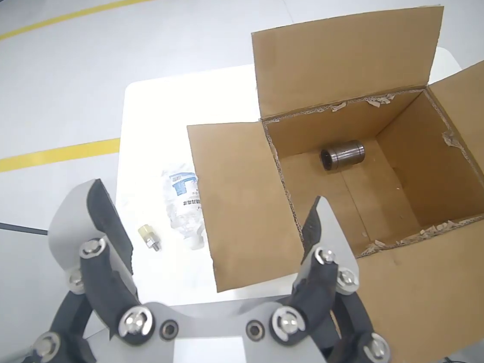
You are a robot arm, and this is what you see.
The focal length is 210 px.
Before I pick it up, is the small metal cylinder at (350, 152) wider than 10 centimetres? No
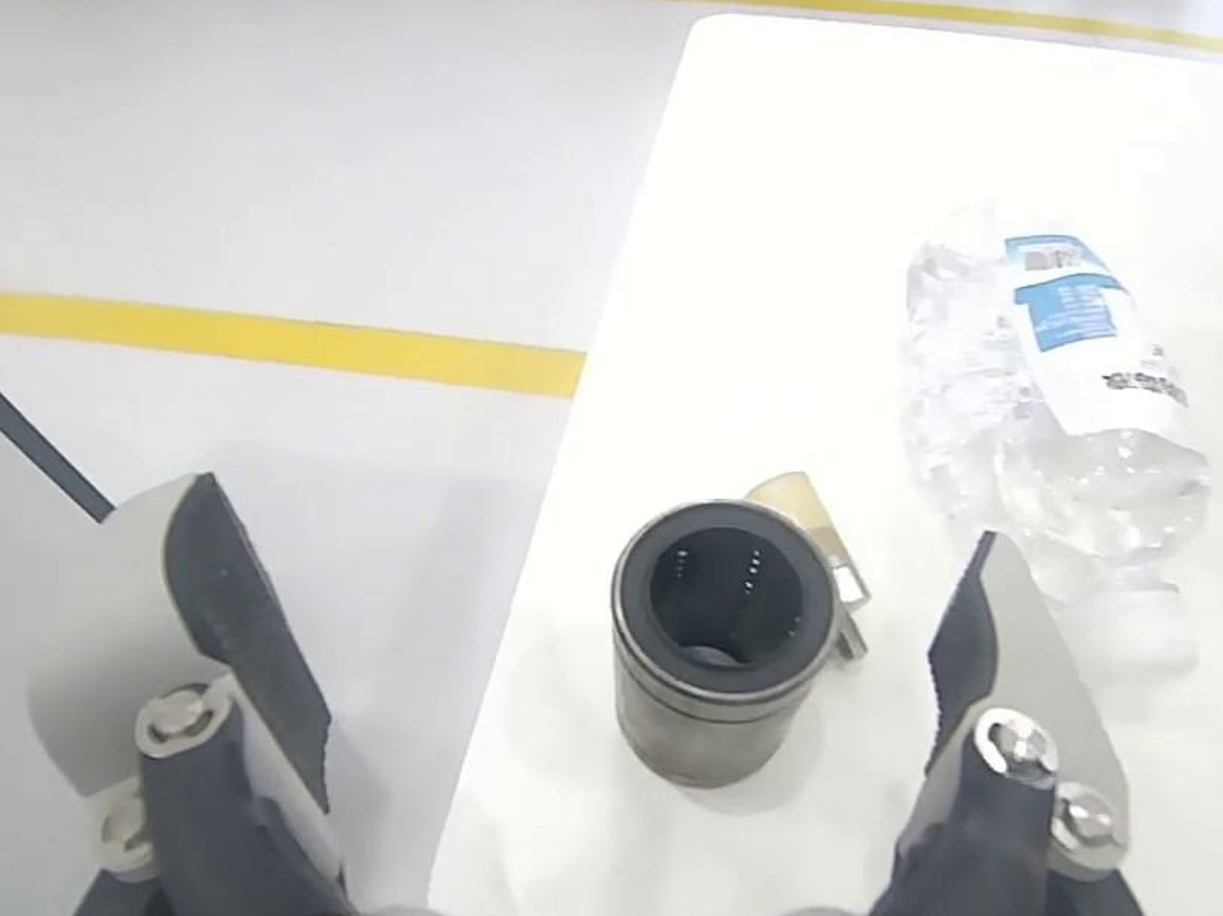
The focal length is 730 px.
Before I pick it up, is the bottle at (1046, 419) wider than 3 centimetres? Yes
